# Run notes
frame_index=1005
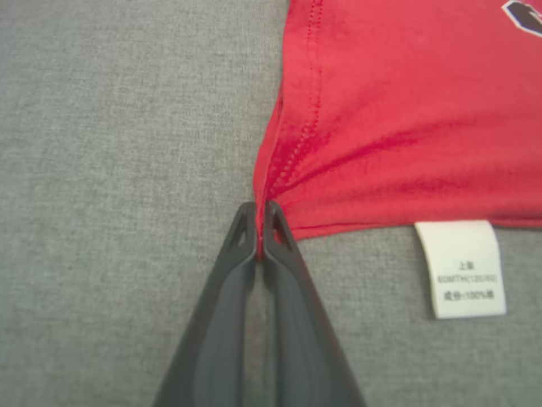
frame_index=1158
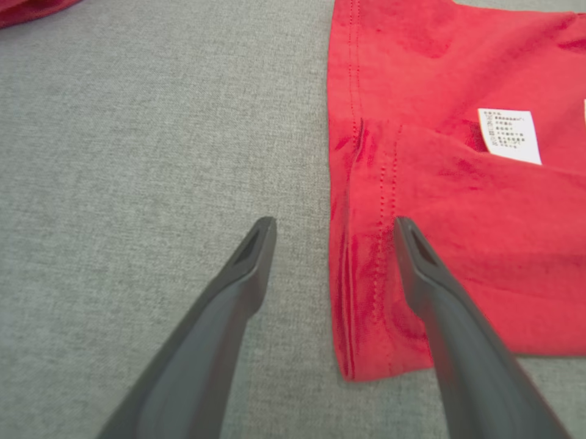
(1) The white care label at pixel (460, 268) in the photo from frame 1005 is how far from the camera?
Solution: Roughly 9.7 cm.
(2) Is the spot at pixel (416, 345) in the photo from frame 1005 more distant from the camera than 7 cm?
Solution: Yes.
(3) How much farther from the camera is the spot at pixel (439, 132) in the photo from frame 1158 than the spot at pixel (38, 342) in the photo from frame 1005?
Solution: 5.8 cm.
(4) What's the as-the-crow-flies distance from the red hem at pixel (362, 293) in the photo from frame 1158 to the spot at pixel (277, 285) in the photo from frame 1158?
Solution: Roughly 3.2 cm.
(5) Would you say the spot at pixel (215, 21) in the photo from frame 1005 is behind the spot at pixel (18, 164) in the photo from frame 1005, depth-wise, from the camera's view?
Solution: Yes.
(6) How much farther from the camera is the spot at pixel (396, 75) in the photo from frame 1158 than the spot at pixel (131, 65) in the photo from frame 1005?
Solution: 3.3 cm.
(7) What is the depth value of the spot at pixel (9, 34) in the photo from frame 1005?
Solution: Roughly 12.7 cm.
